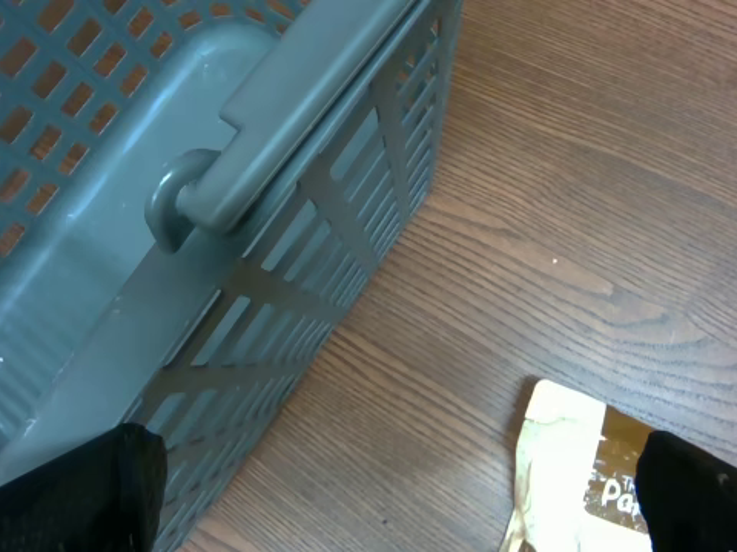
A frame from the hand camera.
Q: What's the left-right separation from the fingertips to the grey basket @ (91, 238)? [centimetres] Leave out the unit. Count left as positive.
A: 23
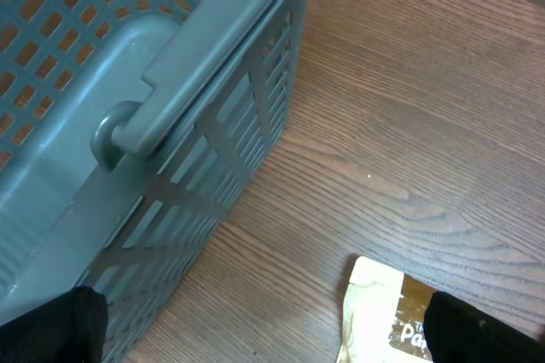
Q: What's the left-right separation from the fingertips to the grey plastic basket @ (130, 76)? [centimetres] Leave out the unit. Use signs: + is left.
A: 15
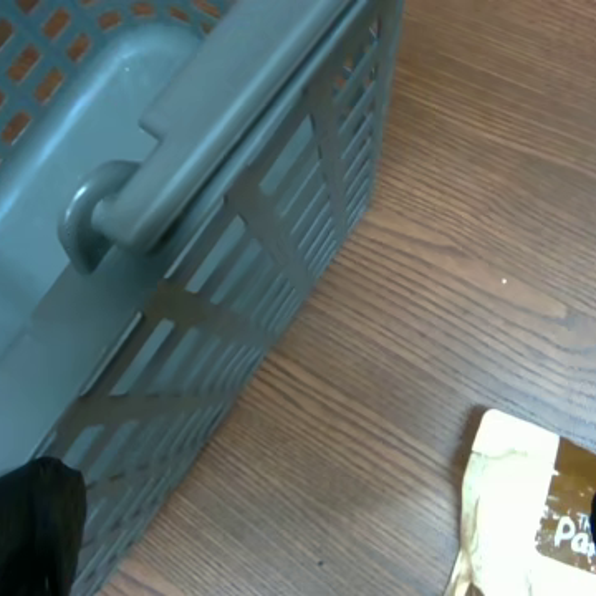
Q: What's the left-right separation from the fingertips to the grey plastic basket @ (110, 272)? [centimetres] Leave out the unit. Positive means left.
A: 5
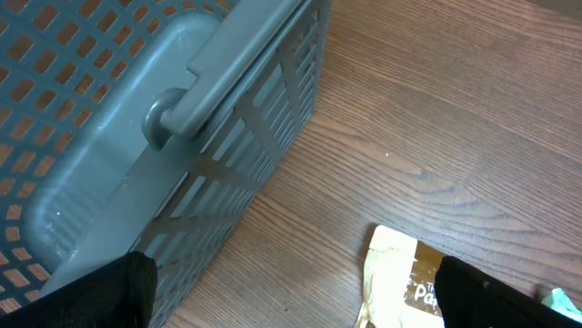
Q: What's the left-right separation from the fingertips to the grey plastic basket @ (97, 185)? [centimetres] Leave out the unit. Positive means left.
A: 24
